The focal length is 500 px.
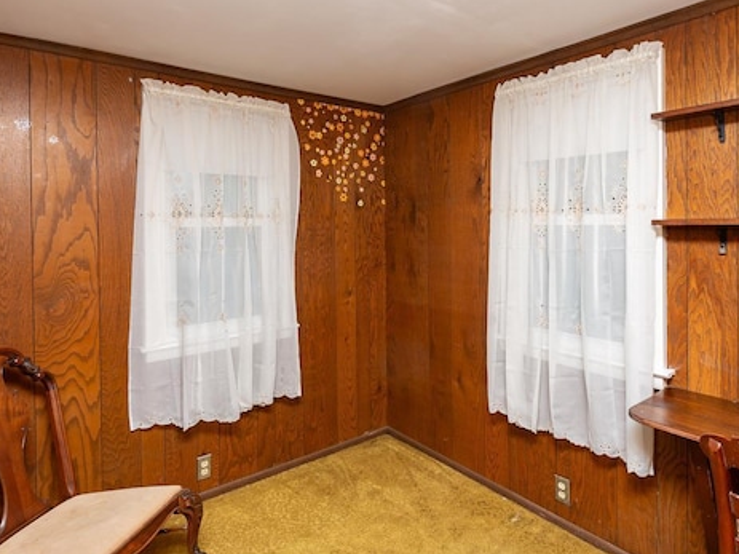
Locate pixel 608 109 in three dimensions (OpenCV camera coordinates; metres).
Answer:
(1.04, -0.72, 2.10)

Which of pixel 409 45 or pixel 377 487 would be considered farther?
pixel 377 487

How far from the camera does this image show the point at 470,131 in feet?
9.31

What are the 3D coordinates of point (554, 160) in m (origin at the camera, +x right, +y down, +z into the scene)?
(0.87, -0.55, 2.30)

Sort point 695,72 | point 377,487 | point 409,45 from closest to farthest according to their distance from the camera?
point 695,72
point 409,45
point 377,487

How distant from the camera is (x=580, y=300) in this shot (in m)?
2.26

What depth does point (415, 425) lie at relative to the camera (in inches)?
134

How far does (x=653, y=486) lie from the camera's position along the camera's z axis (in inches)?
82.5

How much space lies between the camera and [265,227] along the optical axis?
2.94m

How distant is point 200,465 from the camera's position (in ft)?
9.35

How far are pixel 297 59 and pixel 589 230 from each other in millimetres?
1638

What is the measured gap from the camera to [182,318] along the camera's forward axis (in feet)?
8.78

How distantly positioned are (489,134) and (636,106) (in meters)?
0.84

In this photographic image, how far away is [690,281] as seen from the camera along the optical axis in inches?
76.9

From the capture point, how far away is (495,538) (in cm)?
240

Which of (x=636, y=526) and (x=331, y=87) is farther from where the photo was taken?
(x=331, y=87)

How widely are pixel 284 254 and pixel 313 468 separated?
1.35 metres

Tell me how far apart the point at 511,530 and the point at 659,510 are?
0.70 metres

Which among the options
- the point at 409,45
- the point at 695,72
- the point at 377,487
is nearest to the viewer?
the point at 695,72

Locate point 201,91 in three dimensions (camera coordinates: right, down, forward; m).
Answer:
(-0.88, -0.98, 2.69)

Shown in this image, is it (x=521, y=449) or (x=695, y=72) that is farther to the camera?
(x=521, y=449)

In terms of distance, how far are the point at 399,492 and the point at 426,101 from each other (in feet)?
7.68

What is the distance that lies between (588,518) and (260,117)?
2.69m
